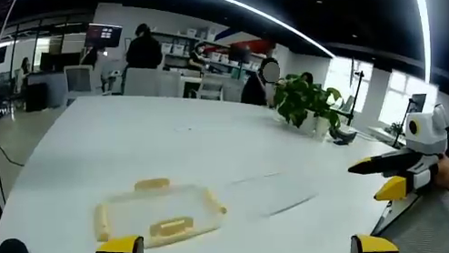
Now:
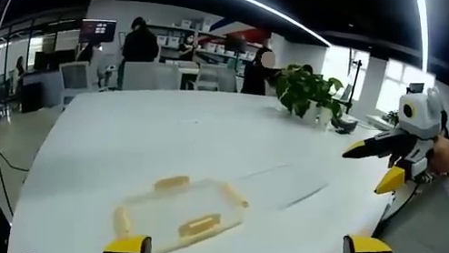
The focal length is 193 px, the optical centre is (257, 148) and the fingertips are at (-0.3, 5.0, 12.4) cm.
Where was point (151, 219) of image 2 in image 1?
[126, 217]
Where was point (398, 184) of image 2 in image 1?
[398, 195]
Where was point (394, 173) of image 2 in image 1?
[395, 181]
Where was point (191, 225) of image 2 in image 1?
[162, 225]
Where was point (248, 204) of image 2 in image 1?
[226, 210]
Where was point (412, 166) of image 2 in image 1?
[414, 176]
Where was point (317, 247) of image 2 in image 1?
out of view
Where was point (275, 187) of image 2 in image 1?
[260, 194]
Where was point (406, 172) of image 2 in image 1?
[408, 183]
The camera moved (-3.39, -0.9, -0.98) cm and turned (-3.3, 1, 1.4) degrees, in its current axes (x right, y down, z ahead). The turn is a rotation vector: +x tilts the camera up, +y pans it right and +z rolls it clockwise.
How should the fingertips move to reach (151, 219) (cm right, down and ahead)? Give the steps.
In image 1: (126, 217)
Lens distortion: too large to triangulate
Estimated depth: about 22.5 cm
Right of the camera: about -14.8 cm
Down from the camera: about 9.8 cm
From the fingertips = (right, down, depth) - fingertips = (-14.8, 9.8, 22.5) - (-0.3, 5.0, 12.4) = (-14.5, 4.8, 10.1) cm
Between the fingers? no
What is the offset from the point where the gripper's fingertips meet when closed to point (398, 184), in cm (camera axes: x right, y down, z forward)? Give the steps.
In image 1: (398, 195)
Lens distortion: too large to triangulate
Estimated depth: about 22.5 cm
Right of the camera: about 20.8 cm
Down from the camera: about 5.2 cm
From the fingertips = (right, down, depth) - fingertips = (20.8, 5.2, 22.5) - (-0.3, 5.0, 12.4) = (21.1, 0.2, 10.1) cm
Between the fingers? no
